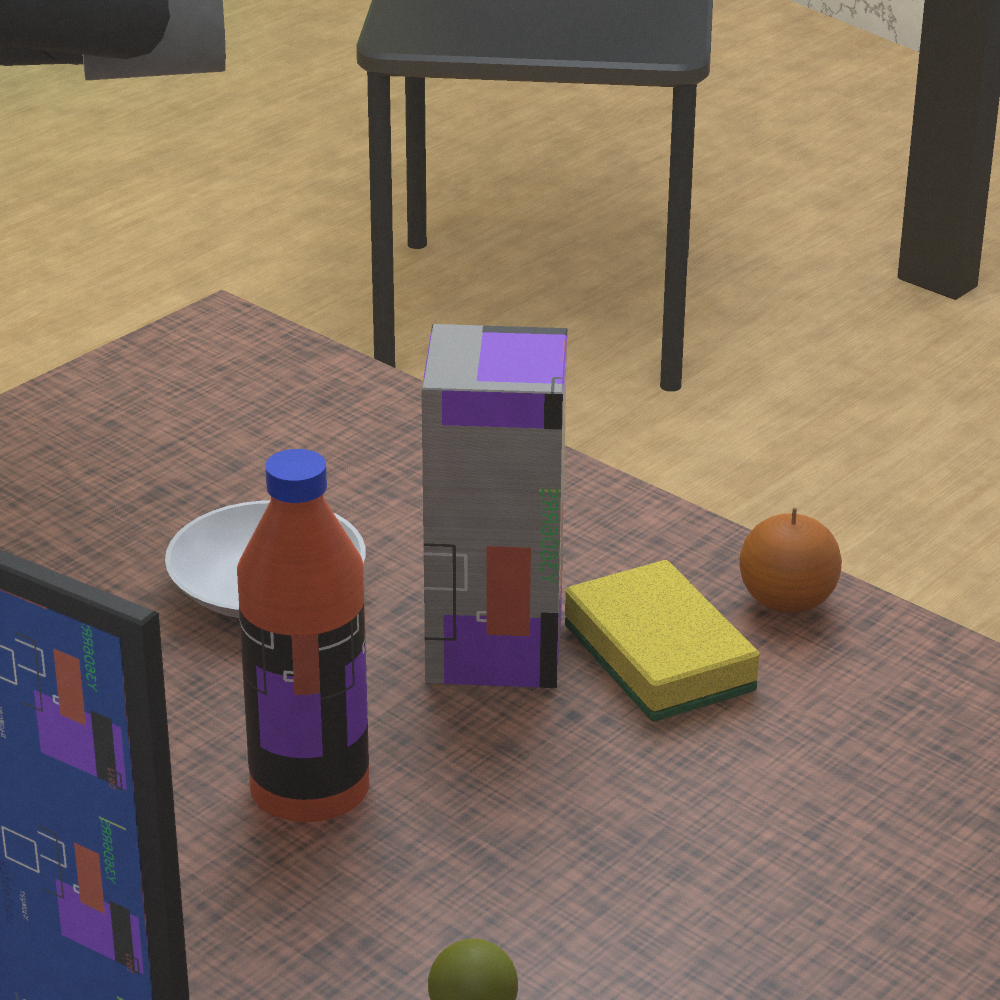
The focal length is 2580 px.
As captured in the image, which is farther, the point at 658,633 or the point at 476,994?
the point at 658,633

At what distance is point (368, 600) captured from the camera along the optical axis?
1.527m

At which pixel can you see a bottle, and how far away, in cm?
[303, 650], 129.5 cm

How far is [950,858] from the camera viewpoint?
1.332 metres

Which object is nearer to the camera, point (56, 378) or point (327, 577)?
point (327, 577)

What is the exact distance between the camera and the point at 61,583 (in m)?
0.787

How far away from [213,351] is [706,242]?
206.2cm

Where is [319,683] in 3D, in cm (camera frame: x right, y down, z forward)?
(-9.1, 9.3, 130.7)

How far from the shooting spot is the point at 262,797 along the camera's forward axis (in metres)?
1.358

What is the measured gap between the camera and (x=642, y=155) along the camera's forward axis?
4018 millimetres

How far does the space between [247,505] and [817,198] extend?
8.039ft

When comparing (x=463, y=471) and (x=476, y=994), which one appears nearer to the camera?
(x=476, y=994)

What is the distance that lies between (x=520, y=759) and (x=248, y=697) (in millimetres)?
161

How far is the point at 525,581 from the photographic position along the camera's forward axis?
1.416 meters

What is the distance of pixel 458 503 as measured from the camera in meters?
1.391

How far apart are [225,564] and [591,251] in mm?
2243

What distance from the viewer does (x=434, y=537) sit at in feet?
4.606

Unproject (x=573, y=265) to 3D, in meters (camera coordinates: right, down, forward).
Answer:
(0.105, -0.336, 3.700)
